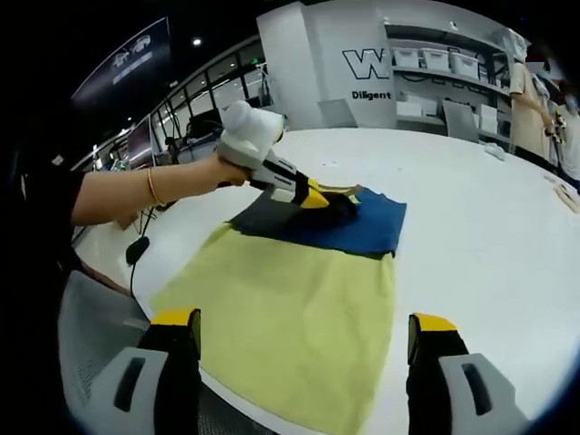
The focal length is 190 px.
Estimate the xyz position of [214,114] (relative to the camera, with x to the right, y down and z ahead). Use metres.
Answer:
(-1.228, -1.672, 2.619)

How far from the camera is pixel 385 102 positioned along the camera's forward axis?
2001mm

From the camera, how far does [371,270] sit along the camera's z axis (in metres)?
0.24

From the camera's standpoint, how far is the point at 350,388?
4.87 inches

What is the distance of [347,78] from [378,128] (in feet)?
2.69

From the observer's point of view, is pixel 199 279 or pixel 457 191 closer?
pixel 199 279

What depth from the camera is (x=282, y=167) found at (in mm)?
284

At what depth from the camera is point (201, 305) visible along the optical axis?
0.25 m

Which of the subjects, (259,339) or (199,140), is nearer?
(259,339)

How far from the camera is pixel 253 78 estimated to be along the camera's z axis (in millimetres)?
3010

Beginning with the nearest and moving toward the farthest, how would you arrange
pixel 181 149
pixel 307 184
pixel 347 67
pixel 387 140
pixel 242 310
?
pixel 242 310 → pixel 307 184 → pixel 387 140 → pixel 347 67 → pixel 181 149

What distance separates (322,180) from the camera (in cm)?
49.2

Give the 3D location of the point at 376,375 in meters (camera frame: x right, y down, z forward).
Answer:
(0.083, 0.155, 0.127)

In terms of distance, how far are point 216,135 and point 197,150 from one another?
14.79 inches

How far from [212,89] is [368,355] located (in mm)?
4941

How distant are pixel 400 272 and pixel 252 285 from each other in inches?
8.31

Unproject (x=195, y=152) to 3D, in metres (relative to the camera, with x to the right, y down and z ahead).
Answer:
(-1.275, -0.880, 2.266)

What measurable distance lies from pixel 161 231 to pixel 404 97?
8.117 feet

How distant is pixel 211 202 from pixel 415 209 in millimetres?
529

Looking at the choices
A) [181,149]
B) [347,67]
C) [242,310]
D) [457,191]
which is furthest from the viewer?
[181,149]

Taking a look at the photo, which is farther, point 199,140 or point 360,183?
point 199,140

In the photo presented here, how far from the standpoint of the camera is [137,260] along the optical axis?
39.0 cm

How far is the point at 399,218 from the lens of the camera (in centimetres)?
29.5
